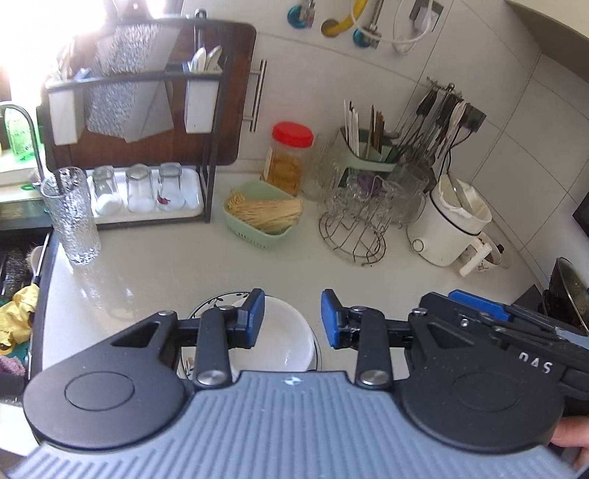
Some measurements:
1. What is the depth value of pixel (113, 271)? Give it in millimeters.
Estimated at 393 millimeters.
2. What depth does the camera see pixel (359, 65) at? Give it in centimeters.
It's about 54.8 centimeters away.
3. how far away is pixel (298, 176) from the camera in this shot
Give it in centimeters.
It's 62.9 centimeters away.
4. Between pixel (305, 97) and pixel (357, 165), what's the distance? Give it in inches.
7.8 inches or so.
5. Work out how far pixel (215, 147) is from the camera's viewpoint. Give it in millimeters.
Close to 418 millimeters.
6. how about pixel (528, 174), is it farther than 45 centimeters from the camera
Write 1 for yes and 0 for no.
1
